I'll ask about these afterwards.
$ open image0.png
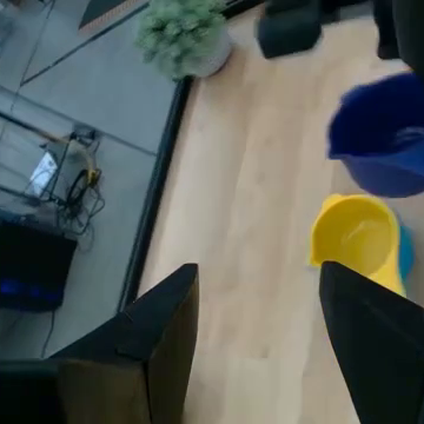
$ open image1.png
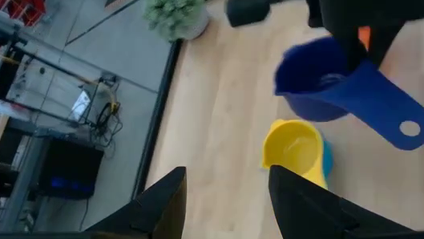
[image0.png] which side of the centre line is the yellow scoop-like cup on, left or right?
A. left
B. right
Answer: B. right
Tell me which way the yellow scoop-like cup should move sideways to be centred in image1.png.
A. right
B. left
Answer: B. left
